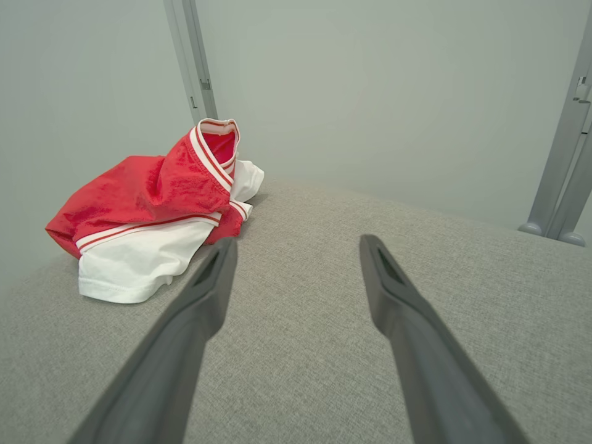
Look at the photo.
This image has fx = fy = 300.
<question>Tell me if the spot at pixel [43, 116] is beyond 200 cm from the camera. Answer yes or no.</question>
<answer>No</answer>
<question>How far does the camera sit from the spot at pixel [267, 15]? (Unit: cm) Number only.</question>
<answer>77.4</answer>
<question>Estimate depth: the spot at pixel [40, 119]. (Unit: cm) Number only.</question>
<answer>66.8</answer>
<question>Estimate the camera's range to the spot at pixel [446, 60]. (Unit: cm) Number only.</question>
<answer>57.1</answer>
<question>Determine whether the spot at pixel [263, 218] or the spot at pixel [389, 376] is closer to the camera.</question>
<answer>spot at pixel [389, 376]</answer>
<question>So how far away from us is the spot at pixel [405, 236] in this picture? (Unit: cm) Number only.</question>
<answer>34.9</answer>
